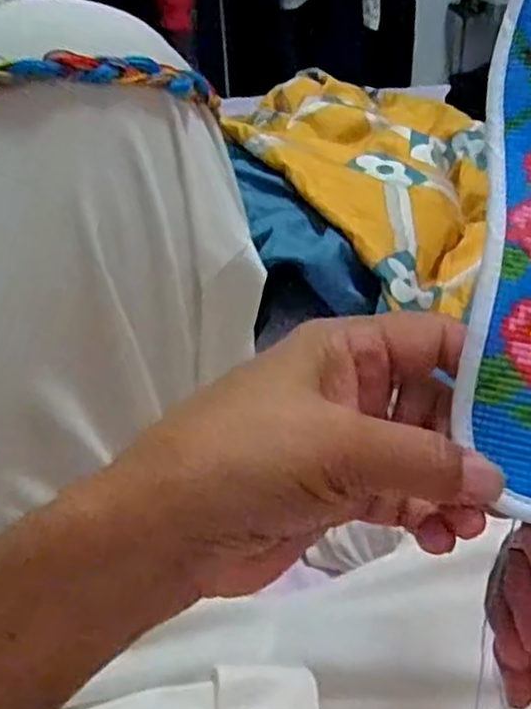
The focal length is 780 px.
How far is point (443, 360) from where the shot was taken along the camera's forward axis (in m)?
0.255

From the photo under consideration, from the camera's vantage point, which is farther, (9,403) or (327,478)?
(9,403)

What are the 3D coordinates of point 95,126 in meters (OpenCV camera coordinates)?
(-0.067, -0.091, 0.310)

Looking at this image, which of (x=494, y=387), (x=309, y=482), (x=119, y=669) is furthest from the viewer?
(x=119, y=669)

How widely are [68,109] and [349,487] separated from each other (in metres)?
0.188

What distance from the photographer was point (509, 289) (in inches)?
9.93

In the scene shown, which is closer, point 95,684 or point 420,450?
point 420,450

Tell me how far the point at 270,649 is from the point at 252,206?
0.577 metres

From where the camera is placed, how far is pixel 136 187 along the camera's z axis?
0.327 meters

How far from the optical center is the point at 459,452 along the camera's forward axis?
23.3 centimetres

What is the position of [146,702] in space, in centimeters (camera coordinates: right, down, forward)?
(-5.0, 14.7, 35.4)

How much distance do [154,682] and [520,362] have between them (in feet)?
0.736

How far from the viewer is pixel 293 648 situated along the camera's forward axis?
1.279 ft

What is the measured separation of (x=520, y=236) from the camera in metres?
0.257

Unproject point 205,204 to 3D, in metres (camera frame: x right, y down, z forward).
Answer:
(-0.027, -0.068, 0.351)

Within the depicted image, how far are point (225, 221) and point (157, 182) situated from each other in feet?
0.130

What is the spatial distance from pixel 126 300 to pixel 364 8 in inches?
64.01

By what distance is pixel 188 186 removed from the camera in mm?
344

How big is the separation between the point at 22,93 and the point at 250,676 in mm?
260

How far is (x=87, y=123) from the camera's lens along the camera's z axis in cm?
30.8

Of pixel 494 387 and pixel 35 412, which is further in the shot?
pixel 35 412

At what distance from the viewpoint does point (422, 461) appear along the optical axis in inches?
8.84

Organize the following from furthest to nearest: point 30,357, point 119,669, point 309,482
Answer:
point 119,669, point 30,357, point 309,482
